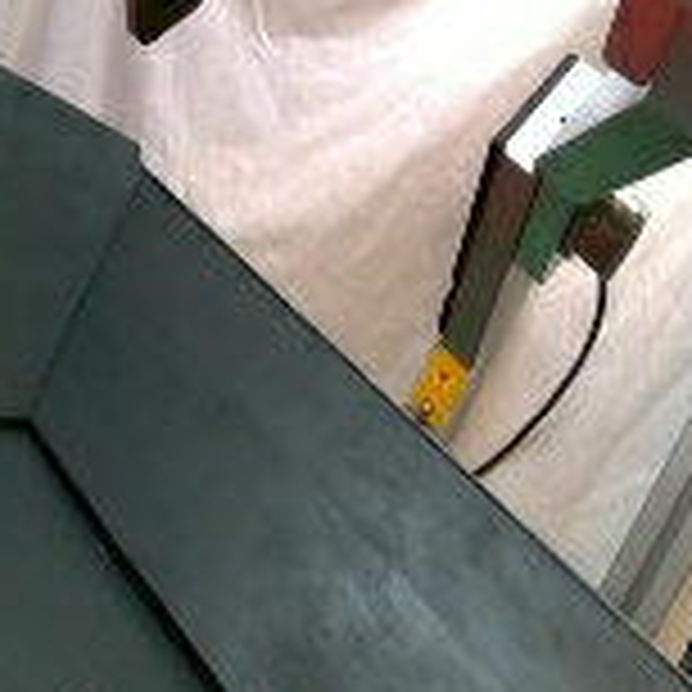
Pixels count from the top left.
How far from the camera would you say the surface at [477, 667] is?
0.446 metres.

How far is the surface at [477, 667] to the surface at [468, 119]?
0.328 metres.

What's the spatial distance between the surface at [554, 42] and the surface at [210, 74]?
0.348 metres.

Quick check: how far is the surface at [97, 554] from the surface at [667, 92]?
0.434 metres.

Can you tell how far the surface at [468, 119] is from the camera?
0.603 metres.

how far behind the surface at [554, 42], depth-wise, is the surface at [210, 74]?
0.154 metres.

